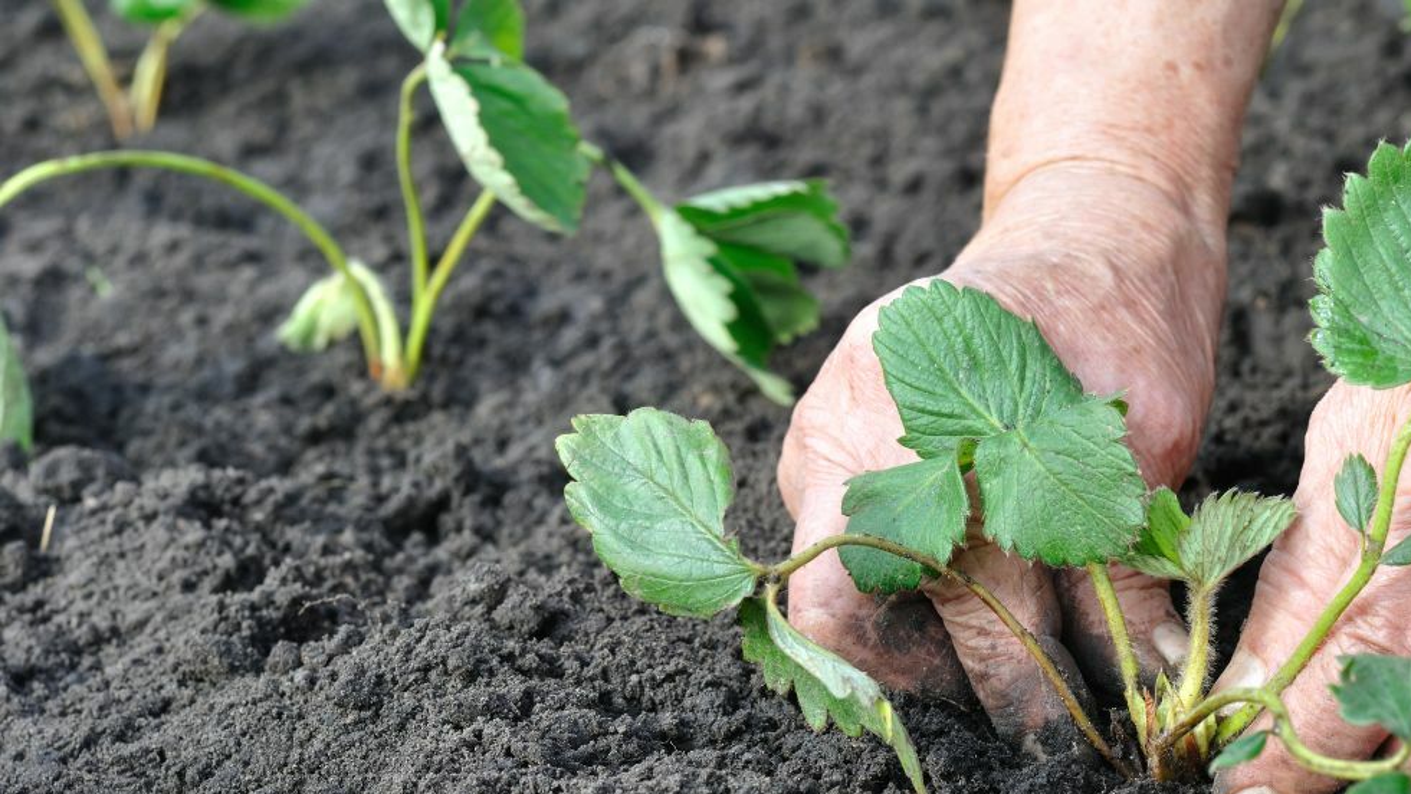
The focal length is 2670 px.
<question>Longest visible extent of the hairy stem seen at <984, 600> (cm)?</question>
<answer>Around 9.0 cm, longest side.</answer>
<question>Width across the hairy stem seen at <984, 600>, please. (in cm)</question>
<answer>Approximately 0.4 cm.</answer>
